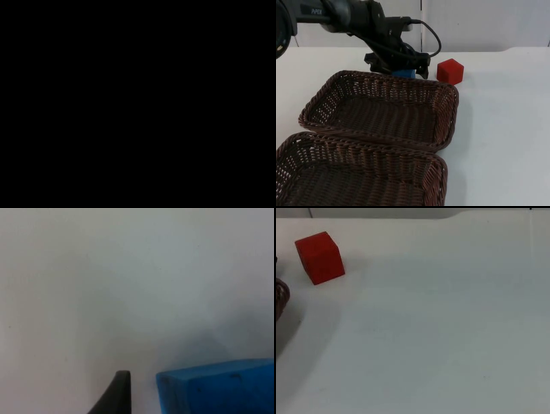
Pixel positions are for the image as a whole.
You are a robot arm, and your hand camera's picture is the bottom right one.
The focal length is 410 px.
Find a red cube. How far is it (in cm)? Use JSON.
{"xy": [319, 257], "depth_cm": 58.1}
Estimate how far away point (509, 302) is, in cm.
57.0
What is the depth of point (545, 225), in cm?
69.2
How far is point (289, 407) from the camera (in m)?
0.469
